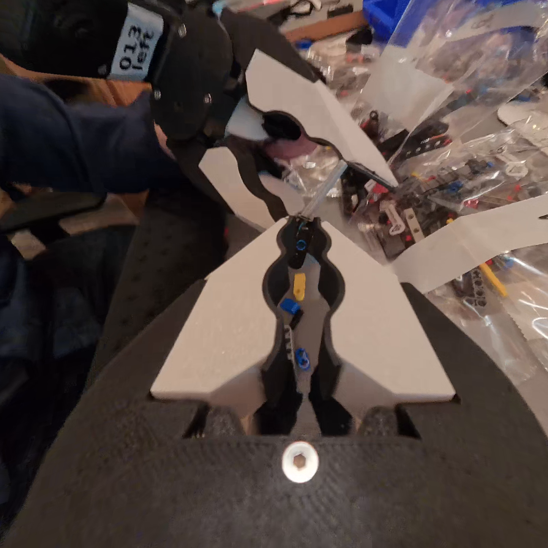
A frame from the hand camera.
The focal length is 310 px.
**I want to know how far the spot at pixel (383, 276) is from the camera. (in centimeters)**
Approximately 9.4 centimeters.

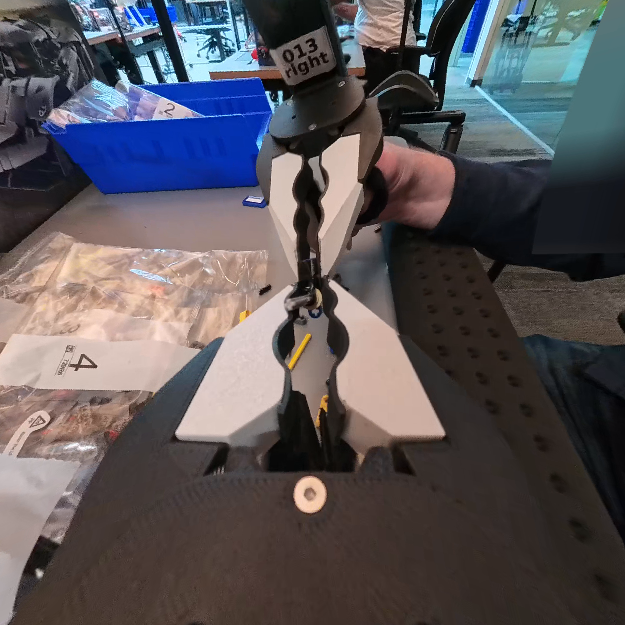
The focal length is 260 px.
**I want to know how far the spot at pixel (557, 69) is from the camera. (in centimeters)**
Approximately 312.1 centimeters.

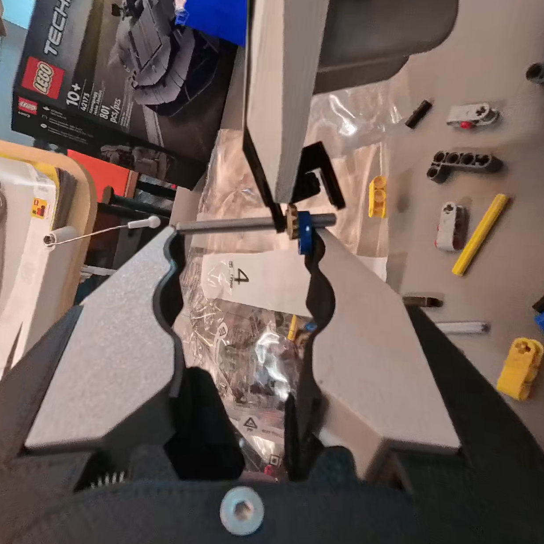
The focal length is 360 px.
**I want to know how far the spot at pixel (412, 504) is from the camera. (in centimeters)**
Approximately 5.2 centimeters.

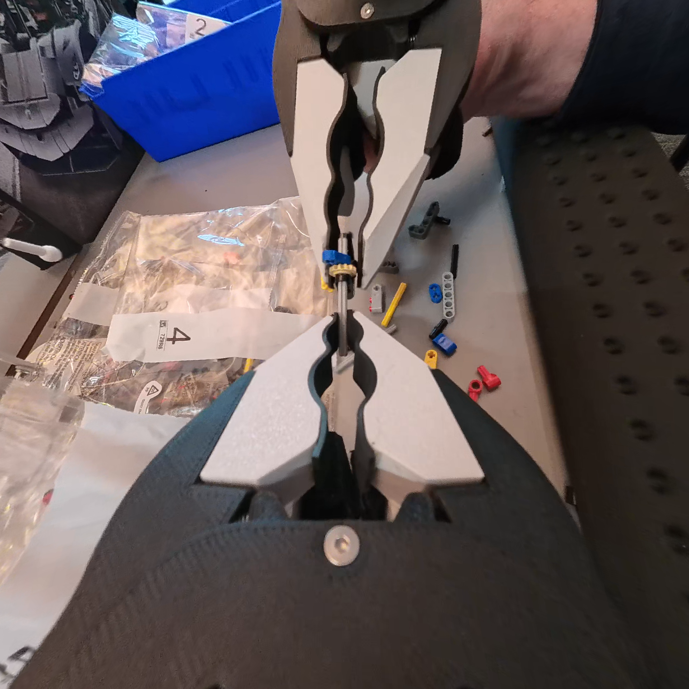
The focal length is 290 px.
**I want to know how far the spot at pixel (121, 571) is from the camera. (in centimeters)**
Approximately 4.9 centimeters.

